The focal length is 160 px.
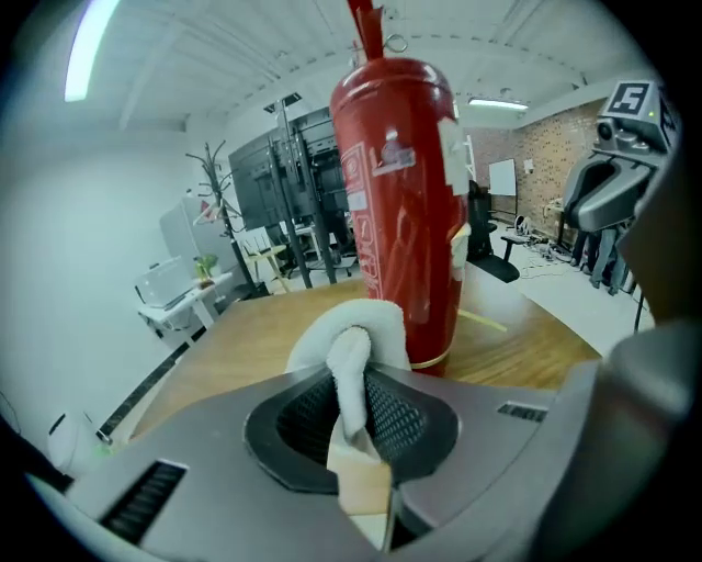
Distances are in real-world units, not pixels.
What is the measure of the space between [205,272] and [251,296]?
1.483 ft

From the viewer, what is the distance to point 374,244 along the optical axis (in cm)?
15.0

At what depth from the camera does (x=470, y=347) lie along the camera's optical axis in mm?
255

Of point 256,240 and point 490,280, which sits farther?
point 256,240

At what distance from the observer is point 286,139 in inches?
32.44

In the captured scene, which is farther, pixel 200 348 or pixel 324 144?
pixel 324 144

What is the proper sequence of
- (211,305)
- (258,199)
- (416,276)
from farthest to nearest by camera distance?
1. (211,305)
2. (258,199)
3. (416,276)

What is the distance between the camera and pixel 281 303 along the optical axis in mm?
572

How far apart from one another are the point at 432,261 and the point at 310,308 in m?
0.426

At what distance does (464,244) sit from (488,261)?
1367mm

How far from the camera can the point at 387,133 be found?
3.87 inches

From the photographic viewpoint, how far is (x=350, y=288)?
1.861ft

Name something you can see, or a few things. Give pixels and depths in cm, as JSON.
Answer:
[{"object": "cloth", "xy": [354, 351], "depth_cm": 8.8}, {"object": "extinguisher", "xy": [400, 197], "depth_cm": 11.7}]

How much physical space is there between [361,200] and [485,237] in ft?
5.213

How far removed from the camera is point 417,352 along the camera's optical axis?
187 millimetres

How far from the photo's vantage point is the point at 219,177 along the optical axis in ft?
5.647

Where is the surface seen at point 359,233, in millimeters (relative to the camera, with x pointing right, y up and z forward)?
(14, 42, 162)

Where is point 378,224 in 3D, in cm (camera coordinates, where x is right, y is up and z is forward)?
(2.9, 4.4, 13.7)
